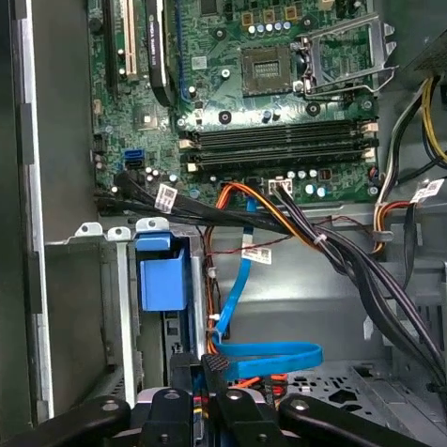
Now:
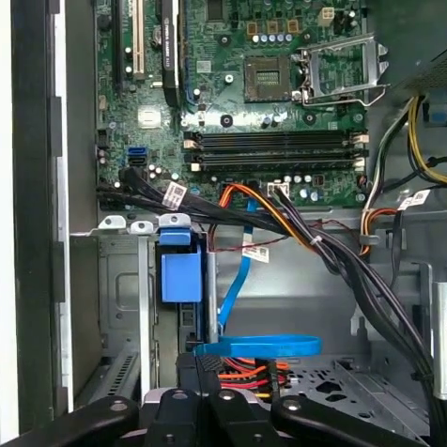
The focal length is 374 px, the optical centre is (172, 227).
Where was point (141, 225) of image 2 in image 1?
[118, 231]
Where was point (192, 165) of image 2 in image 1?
[189, 165]
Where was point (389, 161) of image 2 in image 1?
[404, 150]
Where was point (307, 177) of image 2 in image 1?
[312, 172]
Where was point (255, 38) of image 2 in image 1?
[252, 29]
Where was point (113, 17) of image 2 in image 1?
[104, 19]
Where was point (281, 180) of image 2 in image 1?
[283, 177]
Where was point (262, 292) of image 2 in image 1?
[271, 295]
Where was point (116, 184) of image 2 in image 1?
[114, 189]
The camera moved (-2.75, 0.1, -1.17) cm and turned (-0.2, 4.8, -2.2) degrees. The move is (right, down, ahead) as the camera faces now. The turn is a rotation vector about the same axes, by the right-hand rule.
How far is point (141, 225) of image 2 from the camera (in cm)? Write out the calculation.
Match in image 1: (118, 231)
Lens distortion: small
Corrected for the turn = (118, 231) rotated by (0.2, -4.8, 2.2) degrees = (85, 227)
Disparity in x = 85 − 141 = -56 px
Pixels from centre = 85 − 172 = -87 px
Depth = (focal length × move right − pixels from centre × move ahead) ÷ disparity = (374 × (-2.75) − (-87) × (-1.17)) ÷ (-56) = (-1028.5 − 101.79) ÷ (-56) = -1130.29 ÷ (-56) = 20.2 cm
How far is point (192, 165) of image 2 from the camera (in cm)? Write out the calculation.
Match in image 1: (189, 165)
Lens distortion: small
Corrected for the turn = (189, 165) rotated by (0.2, -4.8, 2.2) degrees = (160, 164)
Disparity in x = 160 − 192 = -32 px
Pixels from centre = 160 − 172 = -12 px
Depth = (focal length × move right − pixels from centre × move ahead) ÷ disparity = (374 × (-2.75) − (-12) × (-1.17)) ÷ (-32) = (-1028.5 − 14.04) ÷ (-32) = -1042.54 ÷ (-32) = 32.6 cm
